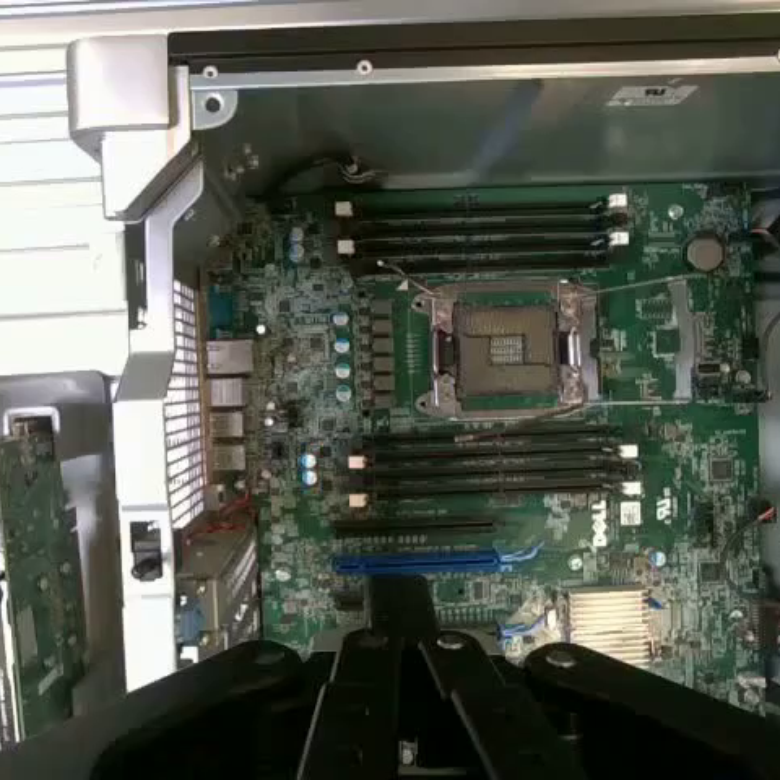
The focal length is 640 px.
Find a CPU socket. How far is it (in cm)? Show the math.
Pixel: (514, 358)
Endpoints: (432, 352), (585, 347)
Apparent span = √((585 − 432)² + (352 − 347)²) = 153 px
Physical span ≈ 8.4 cm
Distance = focal length × physical span / apparent span = 640 × 8.4 / 153 = 35.1 cm
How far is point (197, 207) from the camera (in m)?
0.233
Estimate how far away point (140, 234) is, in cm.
22.3
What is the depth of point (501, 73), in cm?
21.2
